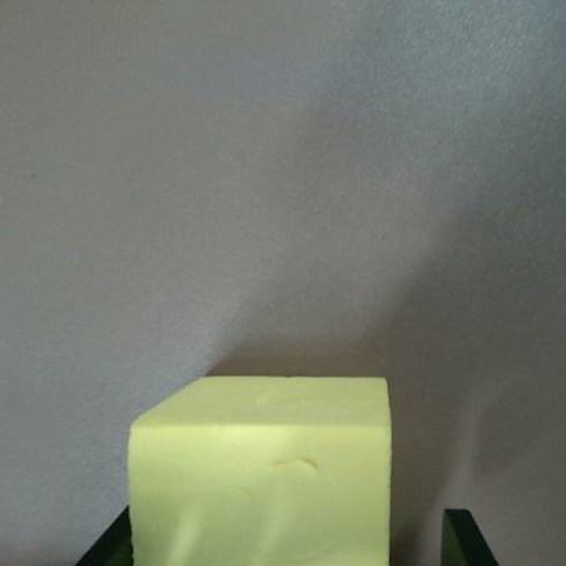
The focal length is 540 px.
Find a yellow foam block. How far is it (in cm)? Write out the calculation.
Location: (260, 475)
Opposite edges: (132, 516), (389, 520)
Span in the image = √((389 - 132)² + (520 - 516)²) = 257 px
True span ≈ 6.0 cm
Depth = focal length × true span / span in the image = 540 × 6.0 / 257 = 12.6 cm
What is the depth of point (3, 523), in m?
0.196
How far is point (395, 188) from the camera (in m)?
0.172
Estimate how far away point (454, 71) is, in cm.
16.6
